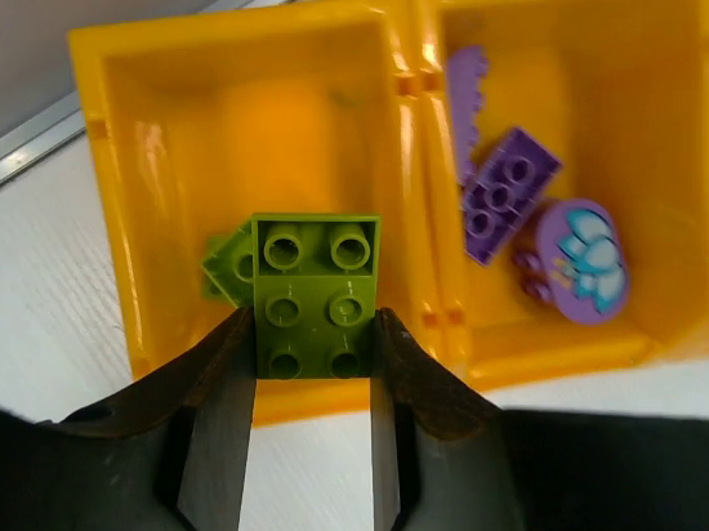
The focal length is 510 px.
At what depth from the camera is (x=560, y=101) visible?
265 millimetres

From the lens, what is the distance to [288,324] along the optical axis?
129 mm

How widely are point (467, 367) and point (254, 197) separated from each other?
0.132 meters

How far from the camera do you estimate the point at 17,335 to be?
0.252 meters

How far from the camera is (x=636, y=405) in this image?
0.299m

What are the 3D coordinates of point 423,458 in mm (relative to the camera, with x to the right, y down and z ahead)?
(8, 22, 58)

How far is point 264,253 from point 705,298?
0.607 ft

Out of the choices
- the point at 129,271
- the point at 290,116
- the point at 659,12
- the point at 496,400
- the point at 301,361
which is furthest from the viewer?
the point at 496,400

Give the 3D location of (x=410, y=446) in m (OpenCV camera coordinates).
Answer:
(0.007, 0.023, 0.065)

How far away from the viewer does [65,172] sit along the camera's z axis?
0.245m

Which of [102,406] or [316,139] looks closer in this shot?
[102,406]

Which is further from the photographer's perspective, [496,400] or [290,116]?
[496,400]

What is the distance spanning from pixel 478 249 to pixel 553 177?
0.160 feet

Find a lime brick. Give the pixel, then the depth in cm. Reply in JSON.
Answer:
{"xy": [315, 284], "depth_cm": 12.7}

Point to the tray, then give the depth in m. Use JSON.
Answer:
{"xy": [114, 114], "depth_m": 0.174}

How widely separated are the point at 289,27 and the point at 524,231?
15.0 cm

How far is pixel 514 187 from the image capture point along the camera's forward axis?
0.250 m

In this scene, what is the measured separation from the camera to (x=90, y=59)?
0.548 ft

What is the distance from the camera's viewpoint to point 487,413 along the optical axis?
0.077 meters
